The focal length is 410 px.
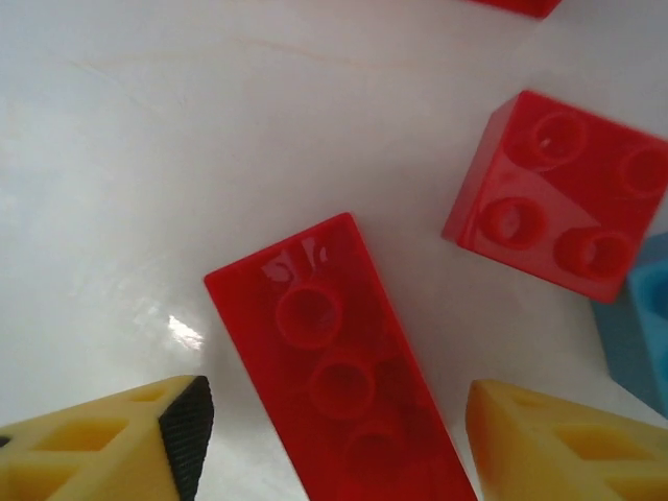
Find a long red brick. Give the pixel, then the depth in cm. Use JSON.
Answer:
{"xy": [334, 355], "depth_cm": 8.1}

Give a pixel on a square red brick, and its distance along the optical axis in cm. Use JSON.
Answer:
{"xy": [557, 198], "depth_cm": 7.5}

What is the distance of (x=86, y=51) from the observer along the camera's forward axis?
0.332 ft

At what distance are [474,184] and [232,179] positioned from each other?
57mm

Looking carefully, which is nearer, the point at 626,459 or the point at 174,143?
the point at 626,459

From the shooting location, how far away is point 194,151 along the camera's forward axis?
10.1 centimetres

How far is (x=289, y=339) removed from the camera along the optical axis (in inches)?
3.20

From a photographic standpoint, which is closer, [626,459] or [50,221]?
[626,459]

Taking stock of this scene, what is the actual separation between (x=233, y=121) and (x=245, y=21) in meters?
0.02

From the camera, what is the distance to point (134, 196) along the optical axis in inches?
4.11

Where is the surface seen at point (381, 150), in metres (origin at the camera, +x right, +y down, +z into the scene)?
(0.012, -0.024, 0.097)

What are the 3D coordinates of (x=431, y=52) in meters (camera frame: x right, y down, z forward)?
(0.023, -0.045, 0.094)

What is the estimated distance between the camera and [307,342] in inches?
3.18

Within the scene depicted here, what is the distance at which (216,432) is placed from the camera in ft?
0.36

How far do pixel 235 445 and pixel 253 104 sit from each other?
3.49 inches

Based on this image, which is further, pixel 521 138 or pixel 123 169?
pixel 123 169

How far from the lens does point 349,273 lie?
80 millimetres

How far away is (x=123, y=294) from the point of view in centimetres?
10.8

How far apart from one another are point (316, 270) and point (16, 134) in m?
0.09
